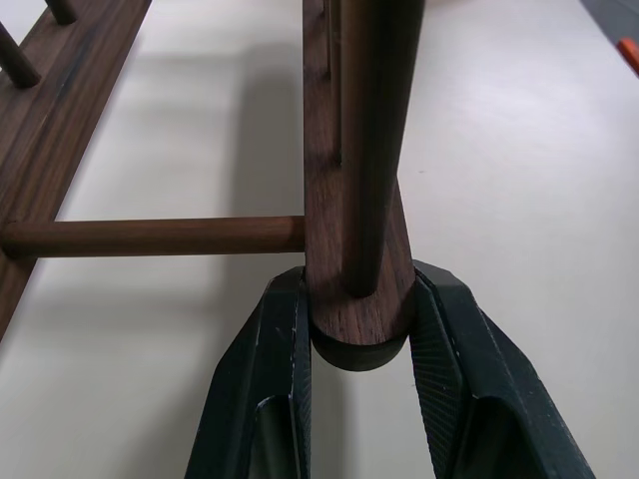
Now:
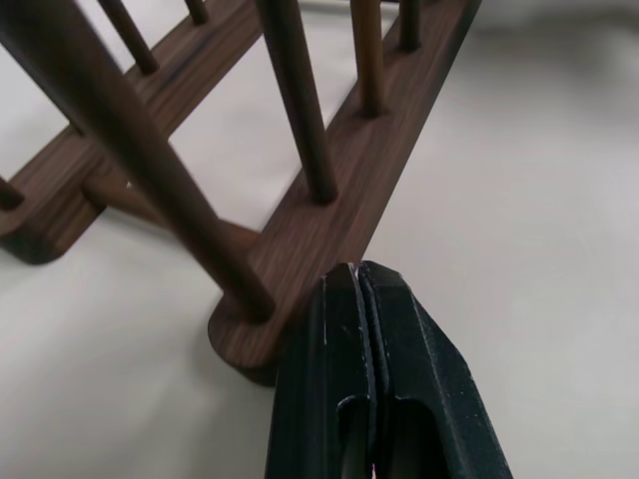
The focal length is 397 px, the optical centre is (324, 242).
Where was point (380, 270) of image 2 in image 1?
on the gripper
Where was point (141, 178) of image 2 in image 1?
on the gripper
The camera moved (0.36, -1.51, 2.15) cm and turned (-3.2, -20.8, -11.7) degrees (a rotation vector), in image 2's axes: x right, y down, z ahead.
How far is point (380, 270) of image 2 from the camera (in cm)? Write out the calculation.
Match in image 1: it moves with the camera, so can't triangulate
Estimated depth ≈ 8.7 cm
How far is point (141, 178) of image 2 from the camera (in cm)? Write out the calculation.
Match in image 1: it moves with the camera, so can't triangulate
Estimated depth ≈ 6.6 cm
